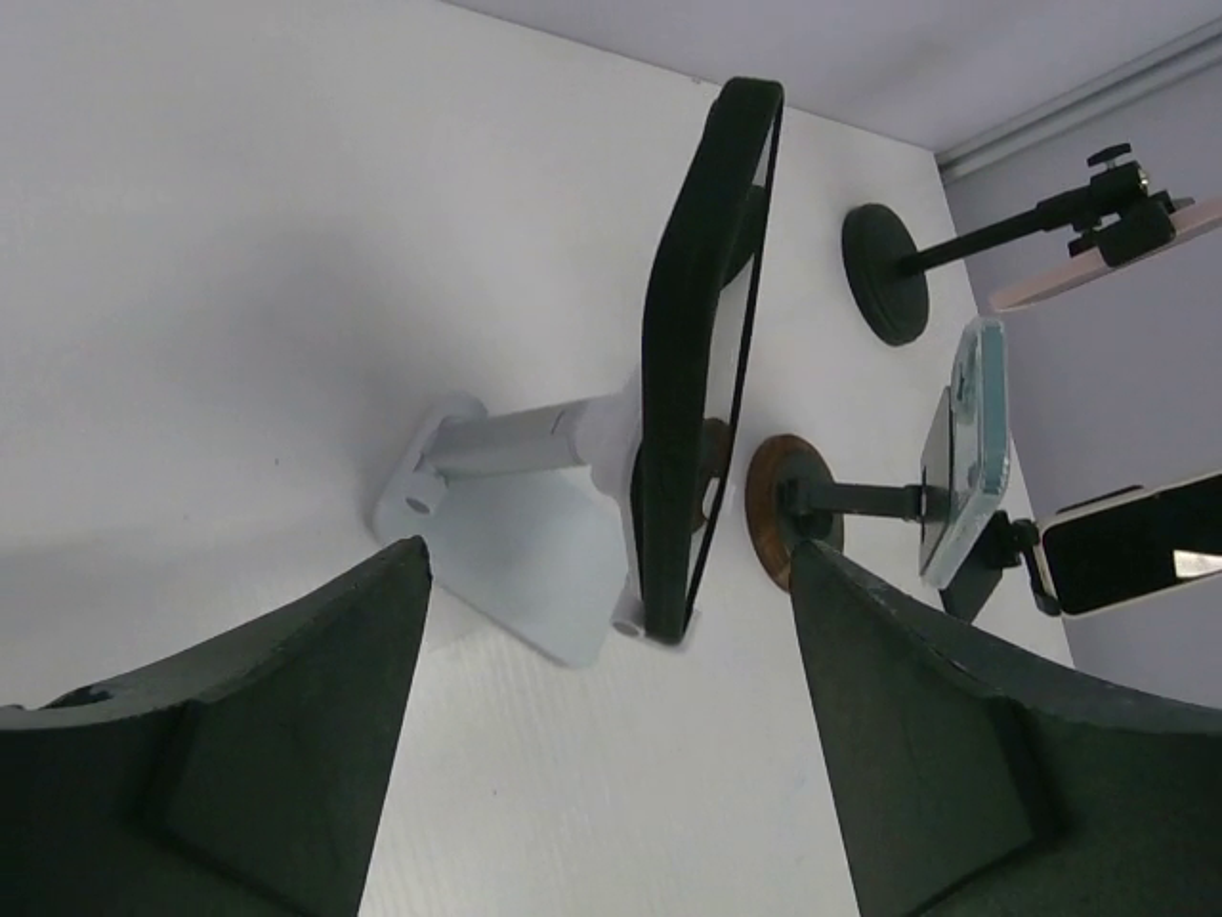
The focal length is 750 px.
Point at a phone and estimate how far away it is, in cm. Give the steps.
Position in the image: (1131, 545)
Edges: (1121, 494), (1151, 595)
Apparent span = √((1151 - 1121)² + (595 - 494)²) = 105 px
Physical span ≈ 7.5 cm
Distance = focal length × physical span / apparent span = 750 × 7.5 / 105 = 53.6 cm
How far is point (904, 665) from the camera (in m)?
0.096
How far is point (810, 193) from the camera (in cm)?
53.3
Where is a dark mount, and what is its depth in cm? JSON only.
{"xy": [884, 266], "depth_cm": 56.1}
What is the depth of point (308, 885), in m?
0.098
